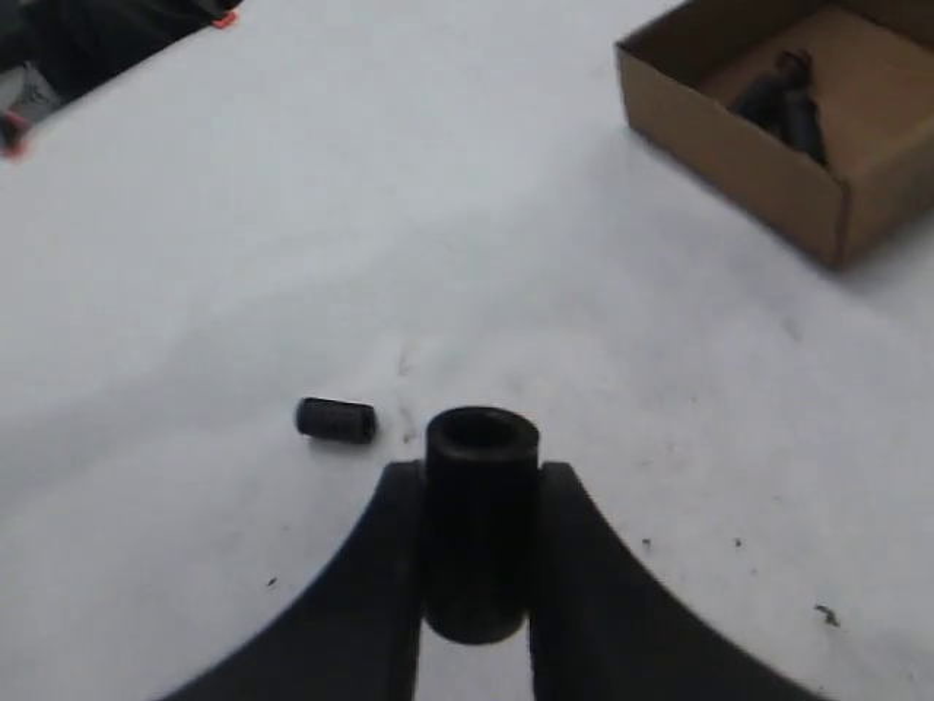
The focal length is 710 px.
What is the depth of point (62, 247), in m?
0.492
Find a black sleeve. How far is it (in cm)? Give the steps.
Location: (480, 511)
Edges: (477, 645), (484, 408)
Span in the image = √((484 - 477)² + (645 - 408)²) = 237 px
Real span ≈ 3.5 cm
Distance from the camera = focal length · real span / span in the image = 710 · 3.5 / 237 = 10.5 cm
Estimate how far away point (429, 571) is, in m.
0.105
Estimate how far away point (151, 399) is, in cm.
38.5
